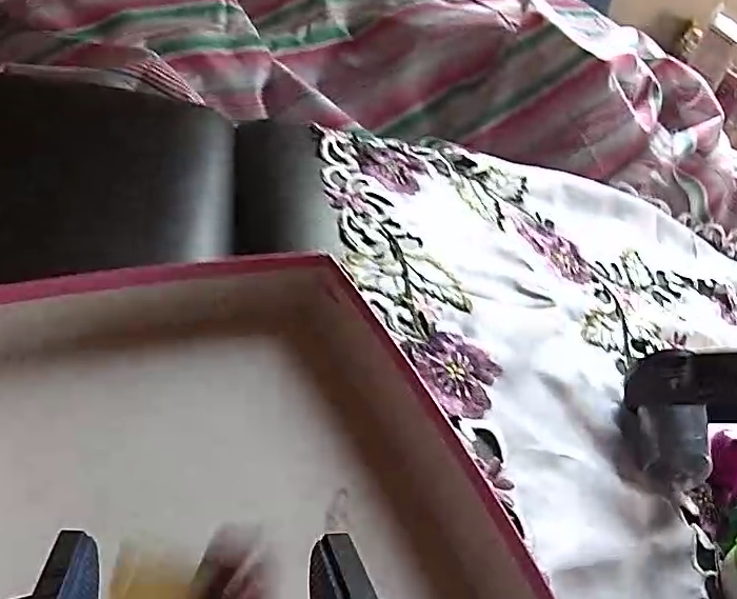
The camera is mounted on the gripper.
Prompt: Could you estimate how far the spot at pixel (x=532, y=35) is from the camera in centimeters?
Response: roughly 66.5 centimeters

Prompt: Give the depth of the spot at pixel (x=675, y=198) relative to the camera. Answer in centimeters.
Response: roughly 66.0 centimeters

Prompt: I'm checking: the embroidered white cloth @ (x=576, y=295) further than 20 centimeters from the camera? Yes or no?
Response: yes

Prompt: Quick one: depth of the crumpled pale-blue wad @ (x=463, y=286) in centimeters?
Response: I'd need a view that shows the crumpled pale-blue wad, and this one doesn't.

